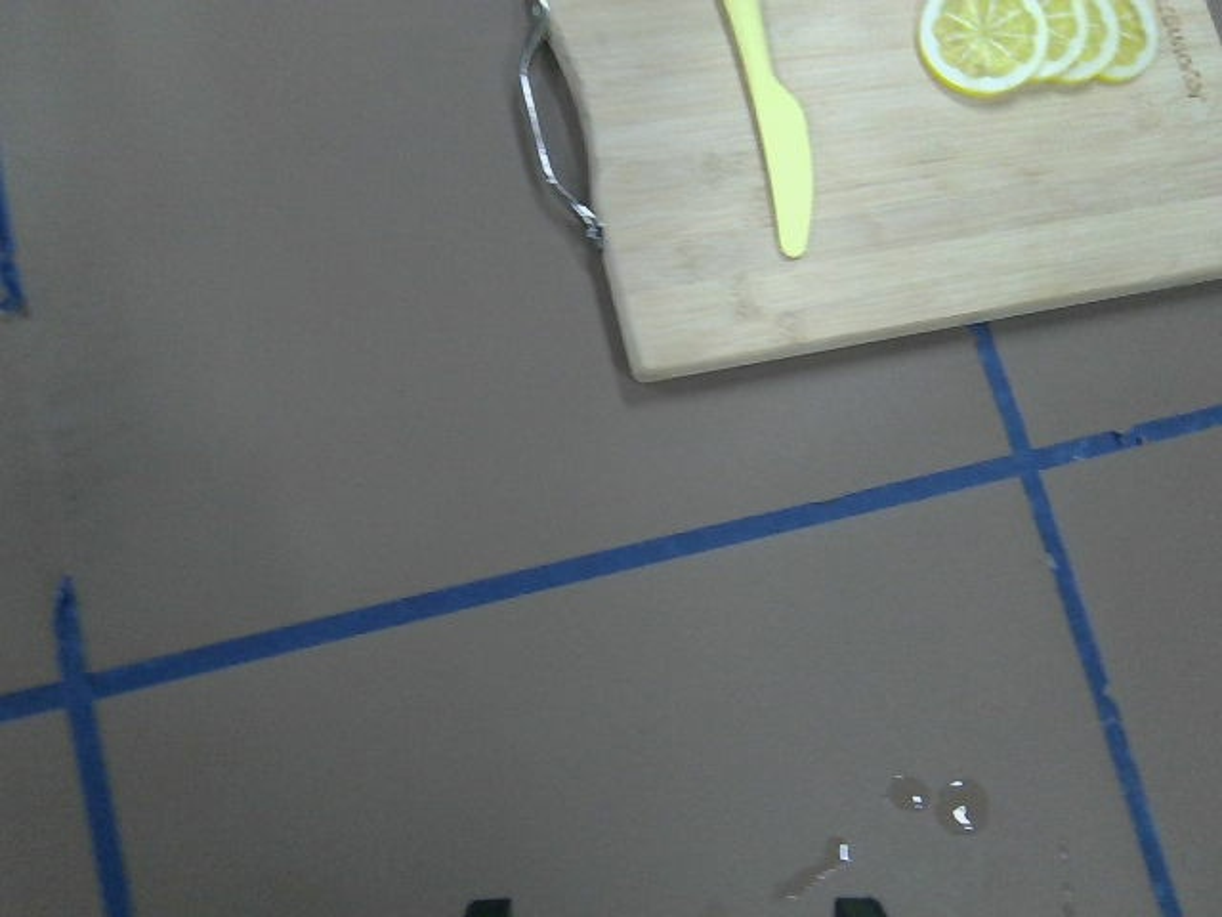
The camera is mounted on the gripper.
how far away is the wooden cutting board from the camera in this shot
About 39.5 cm.
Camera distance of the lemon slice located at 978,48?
About 40.8 cm.
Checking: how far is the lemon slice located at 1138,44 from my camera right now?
About 42.7 cm.
